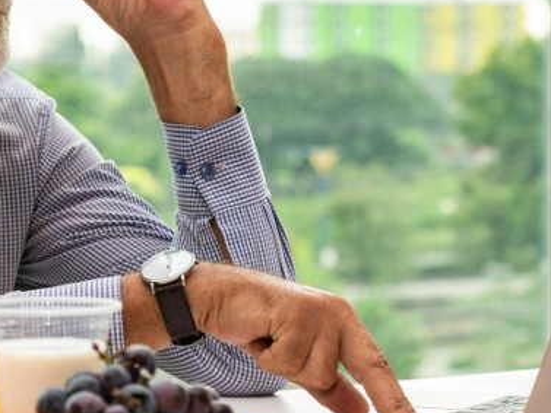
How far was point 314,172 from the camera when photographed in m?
3.61

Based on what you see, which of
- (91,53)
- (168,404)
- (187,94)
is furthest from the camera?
(91,53)

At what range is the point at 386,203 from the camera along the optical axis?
3.67m

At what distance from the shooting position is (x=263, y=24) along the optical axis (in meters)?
3.43

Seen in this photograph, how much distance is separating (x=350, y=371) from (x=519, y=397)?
27 cm

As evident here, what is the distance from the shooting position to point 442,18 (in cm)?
366

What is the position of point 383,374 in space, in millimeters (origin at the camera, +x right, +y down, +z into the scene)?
(105, 164, 1439)

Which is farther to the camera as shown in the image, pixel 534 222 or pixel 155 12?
pixel 534 222

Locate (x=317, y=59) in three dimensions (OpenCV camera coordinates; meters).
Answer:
(0.10, -0.36, 3.55)

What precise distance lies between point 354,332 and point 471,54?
2.34 m

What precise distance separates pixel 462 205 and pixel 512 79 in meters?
0.35

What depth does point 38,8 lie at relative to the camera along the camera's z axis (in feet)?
10.4

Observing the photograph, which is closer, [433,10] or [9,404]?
[9,404]

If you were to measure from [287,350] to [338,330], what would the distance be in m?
0.06

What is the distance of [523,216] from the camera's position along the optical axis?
3784 millimetres

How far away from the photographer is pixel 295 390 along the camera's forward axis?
183 centimetres

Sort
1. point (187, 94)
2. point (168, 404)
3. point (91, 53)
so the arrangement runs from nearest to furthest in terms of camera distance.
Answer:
point (168, 404) → point (187, 94) → point (91, 53)

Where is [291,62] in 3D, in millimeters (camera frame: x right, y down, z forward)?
(39, -352, 3513)

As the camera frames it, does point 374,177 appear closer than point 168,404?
No

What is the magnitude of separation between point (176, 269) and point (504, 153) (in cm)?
233

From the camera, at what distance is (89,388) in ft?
3.09

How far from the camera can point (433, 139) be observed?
3.71 metres

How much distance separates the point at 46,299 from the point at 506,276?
2858 mm
